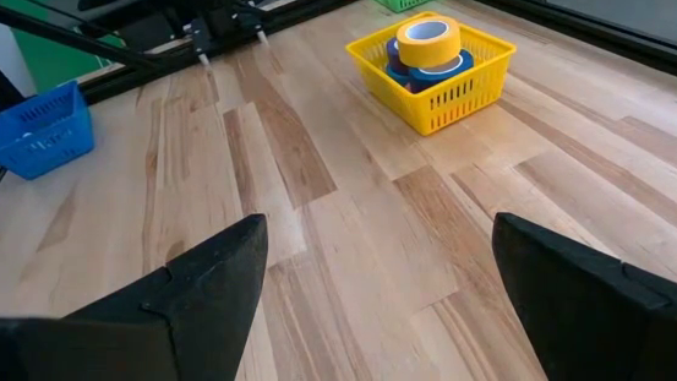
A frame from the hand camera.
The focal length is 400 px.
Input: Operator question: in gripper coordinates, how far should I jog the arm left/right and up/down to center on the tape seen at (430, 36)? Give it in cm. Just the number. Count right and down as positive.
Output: [7.0, -3.4]
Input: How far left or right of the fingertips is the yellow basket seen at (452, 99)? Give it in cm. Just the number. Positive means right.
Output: 8.4
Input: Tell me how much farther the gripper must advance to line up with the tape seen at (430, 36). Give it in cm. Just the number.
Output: 31.2
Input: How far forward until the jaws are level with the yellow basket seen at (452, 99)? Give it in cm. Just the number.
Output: 26.0
